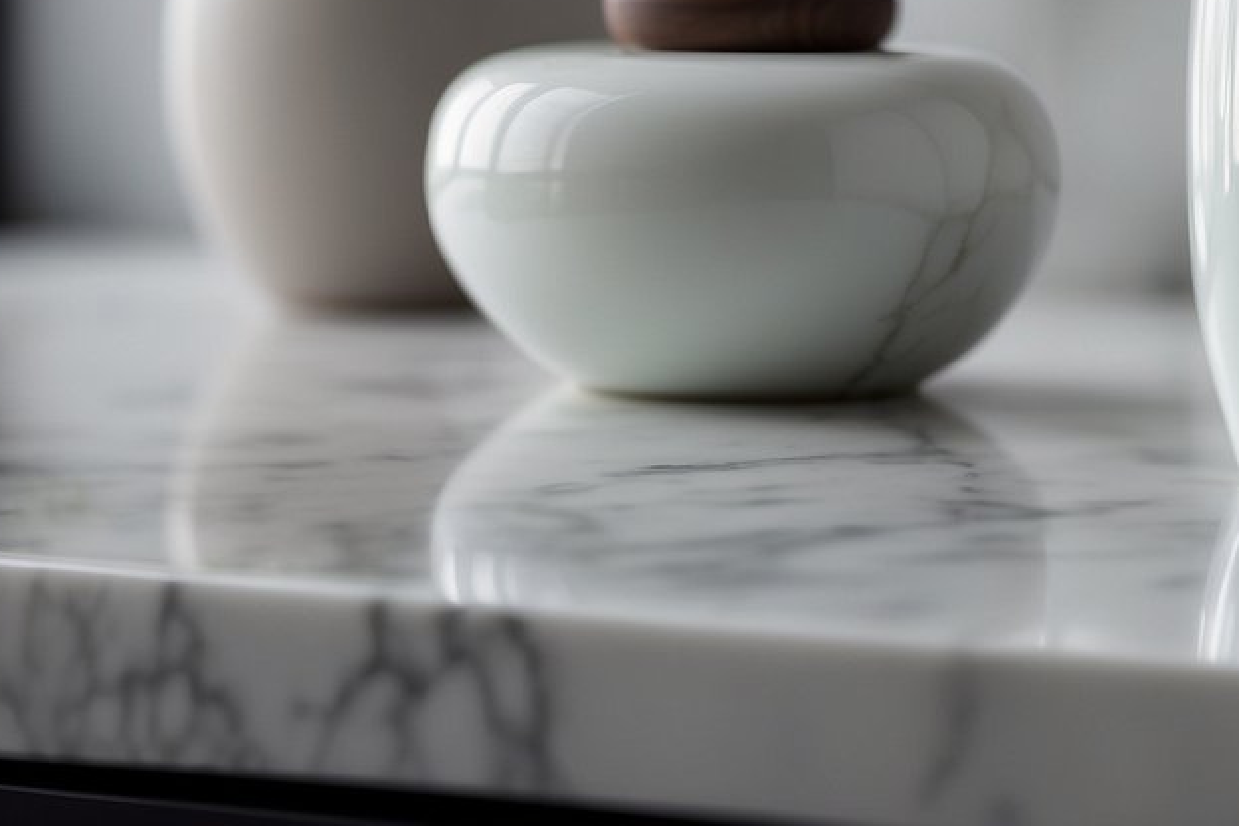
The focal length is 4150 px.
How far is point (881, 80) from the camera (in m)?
0.93
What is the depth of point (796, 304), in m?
0.92
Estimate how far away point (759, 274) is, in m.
0.92
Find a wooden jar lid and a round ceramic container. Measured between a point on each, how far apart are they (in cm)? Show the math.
Wooden jar lid: at (749, 20), depth ≈ 94.7 cm
Round ceramic container: at (739, 212), depth ≈ 90.9 cm
Difference in the image plane ≈ 4.2 cm
Depth difference = 94.7 - 90.9 = 3.8 cm
Total distance = √(difference in the image plane² + depth difference²) = √(4.2² + 3.8²) = 5.7 cm
